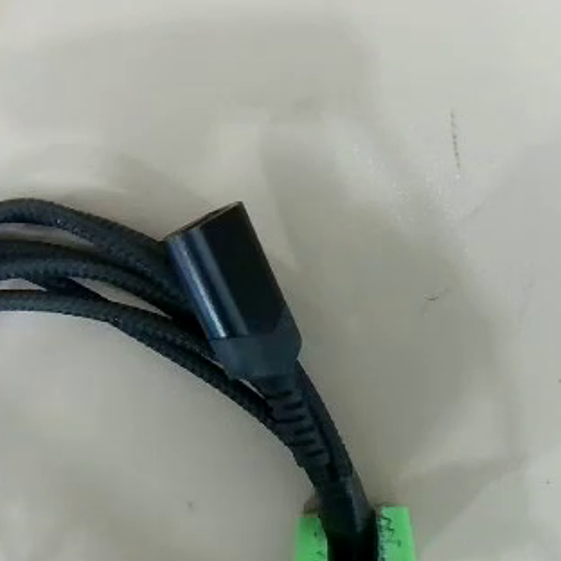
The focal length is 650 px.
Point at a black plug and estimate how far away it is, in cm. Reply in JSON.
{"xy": [222, 265], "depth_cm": 11.1}
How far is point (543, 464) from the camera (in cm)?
15.8
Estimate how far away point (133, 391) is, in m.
0.14
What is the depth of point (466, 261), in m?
0.14
